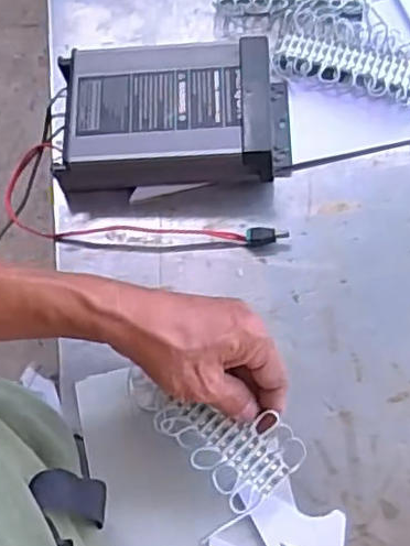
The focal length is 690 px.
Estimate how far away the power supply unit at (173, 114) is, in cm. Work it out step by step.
Opposite edges: (65, 120), (288, 107)
True size: about 18.7 cm
Apparent size = sqrt((288 - 65)^2 + (120 - 107)^2) = 223 px
Depth = focal length * true size / apparent size = 690 * 18.7 / 223 = 57.9 cm
